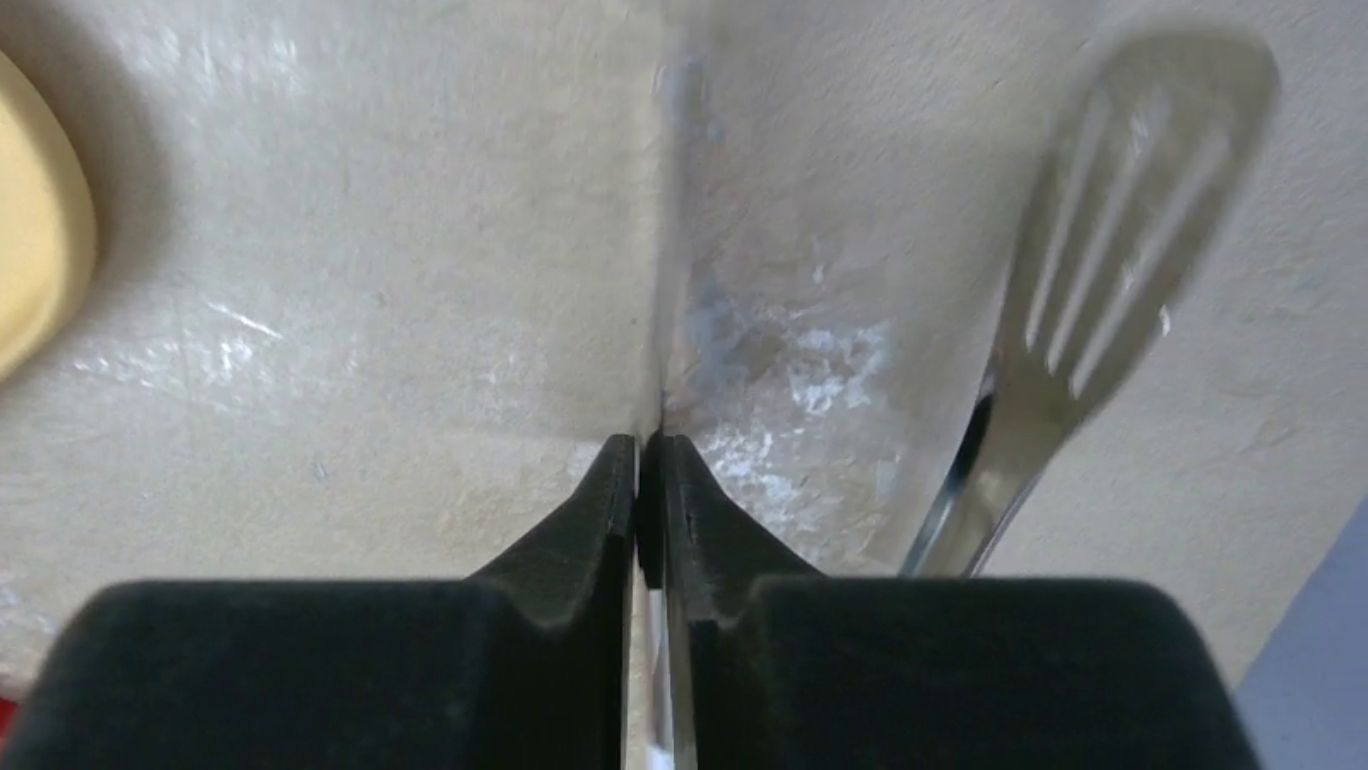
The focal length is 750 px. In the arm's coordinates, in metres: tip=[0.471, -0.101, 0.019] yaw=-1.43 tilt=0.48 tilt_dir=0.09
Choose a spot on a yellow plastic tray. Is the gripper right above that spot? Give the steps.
Yellow plastic tray: at (5, 209)
Where the gripper would land: (648, 431)
Gap right in the picture ~ -0.112 m
Gap up in the picture ~ 0.048 m
Picture right, in the arm's axes = (cos(yaw), sin(yaw)) = (cos(-1.43), sin(-1.43)) = (0.140, -0.990)
Picture up, in the arm's axes = (-sin(yaw), cos(yaw)) = (0.990, 0.140)
Move = gap right * picture right + gap up * picture up = -0.112 * (0.140, -0.990) + 0.048 * (0.990, 0.140) = (0.032, 0.118) m
Goal = tip + move = (0.471, -0.101) + (0.032, 0.118) = (0.503, 0.017) m
Length of the move = sqrt(0.032**2 + 0.118**2) = 0.122 m
Lined up (within 0.02 m)? 0.122 >= 0.02, so no
